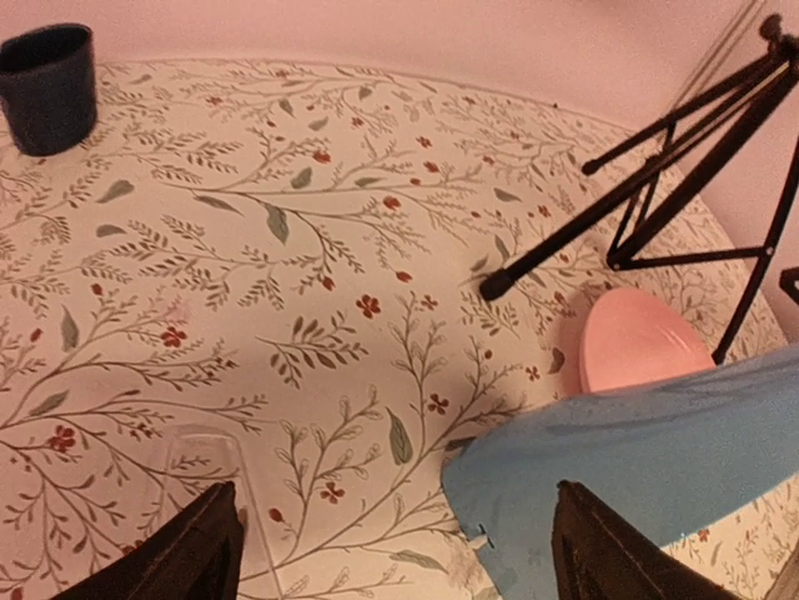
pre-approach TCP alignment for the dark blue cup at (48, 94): Left 256mm and up 127mm
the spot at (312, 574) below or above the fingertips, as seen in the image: Below
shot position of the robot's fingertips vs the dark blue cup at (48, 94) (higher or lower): Lower
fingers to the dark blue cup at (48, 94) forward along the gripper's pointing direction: 195mm
